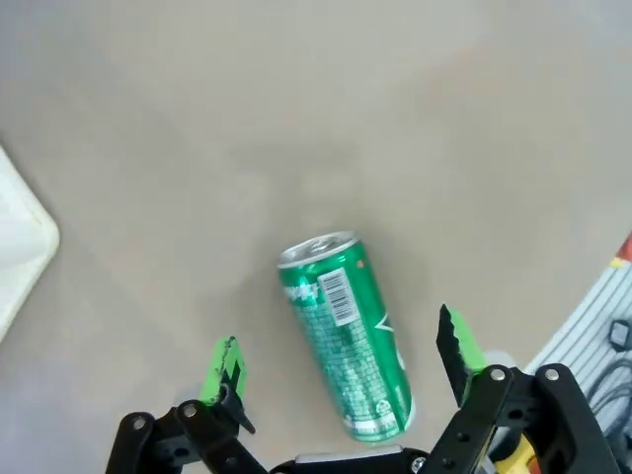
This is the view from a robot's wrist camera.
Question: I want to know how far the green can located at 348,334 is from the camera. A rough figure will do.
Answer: It's about 7 inches away.

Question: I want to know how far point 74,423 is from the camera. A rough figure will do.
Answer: It's about 9 inches away.

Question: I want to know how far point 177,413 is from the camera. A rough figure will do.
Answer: It's about 4 inches away.

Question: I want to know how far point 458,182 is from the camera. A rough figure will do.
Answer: It's about 9 inches away.

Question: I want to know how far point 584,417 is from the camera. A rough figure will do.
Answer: It's about 3 inches away.

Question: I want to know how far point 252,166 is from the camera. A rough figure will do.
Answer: It's about 9 inches away.

